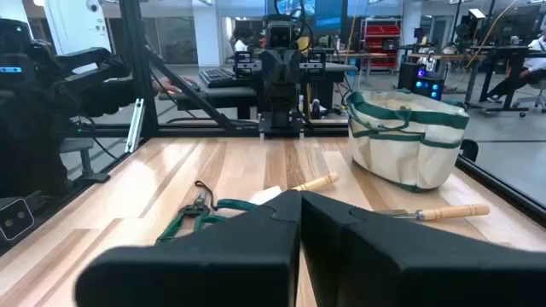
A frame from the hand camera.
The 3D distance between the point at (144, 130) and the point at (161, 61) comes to 0.187 metres.
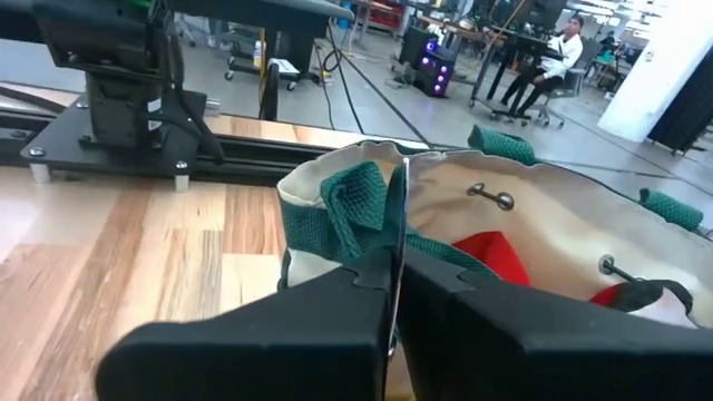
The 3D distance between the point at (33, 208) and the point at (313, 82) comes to 3.688 metres.
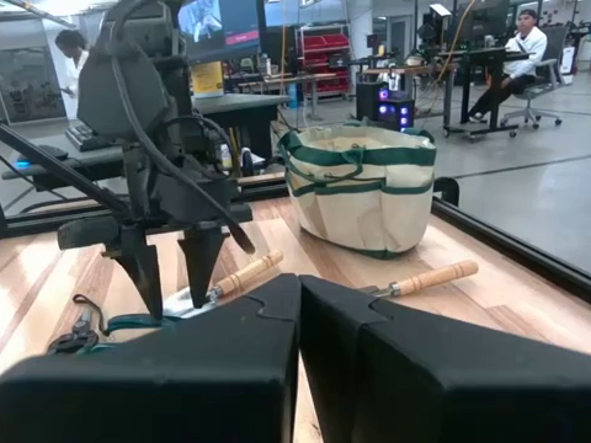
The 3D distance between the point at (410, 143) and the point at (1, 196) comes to 0.708 metres.
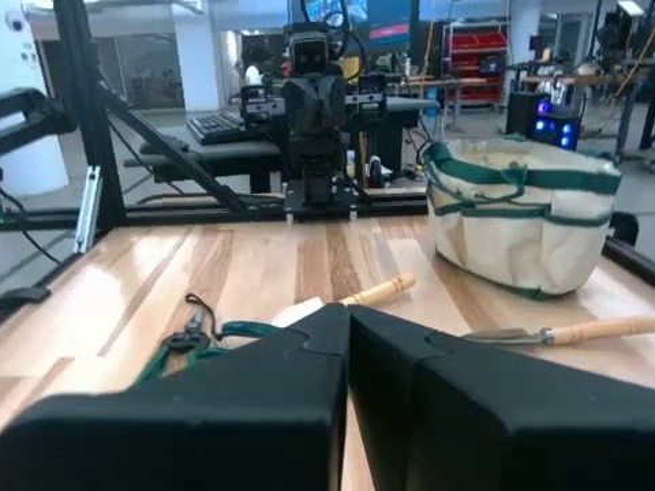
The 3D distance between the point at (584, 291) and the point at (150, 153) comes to 0.705 metres.
